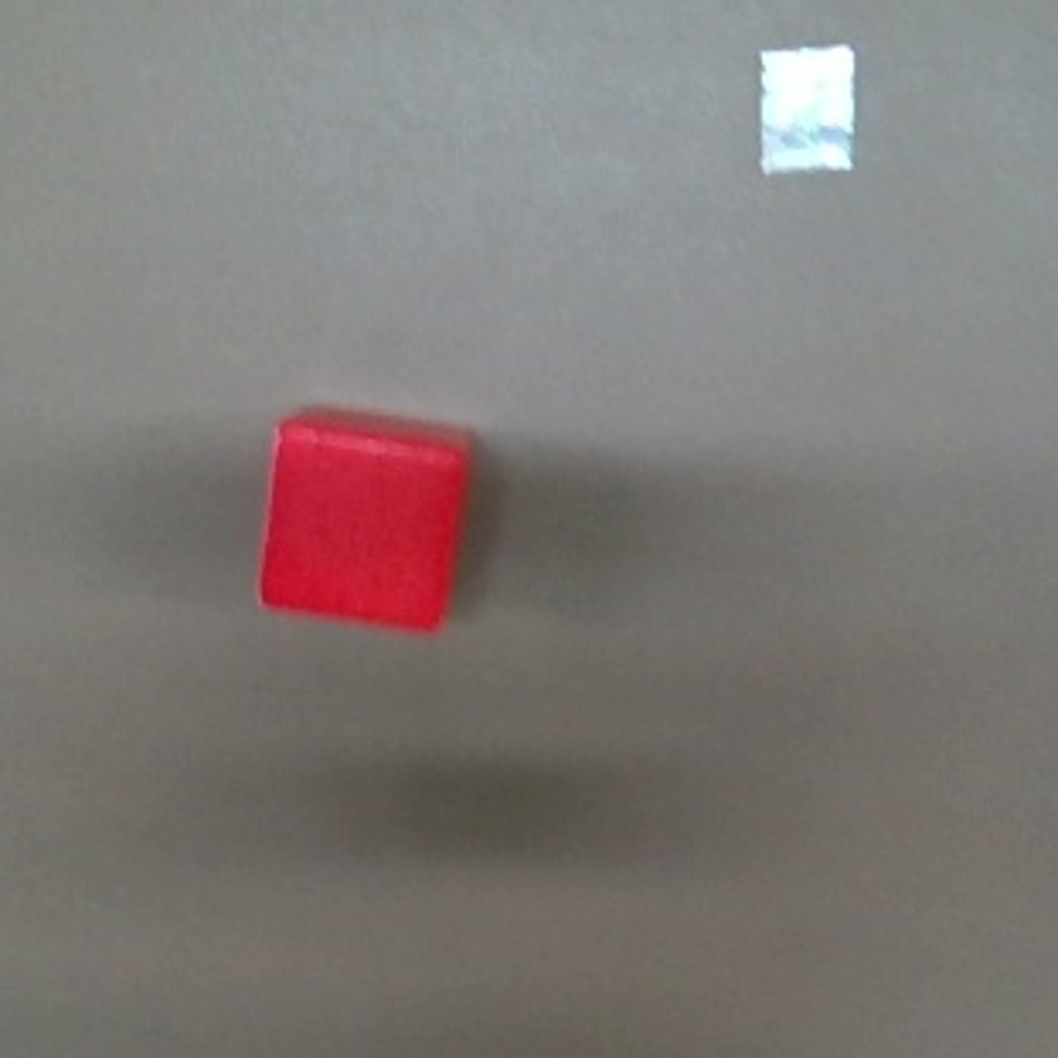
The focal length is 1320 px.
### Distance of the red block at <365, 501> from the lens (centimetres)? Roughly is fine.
33 cm

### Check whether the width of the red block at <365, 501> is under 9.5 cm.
yes

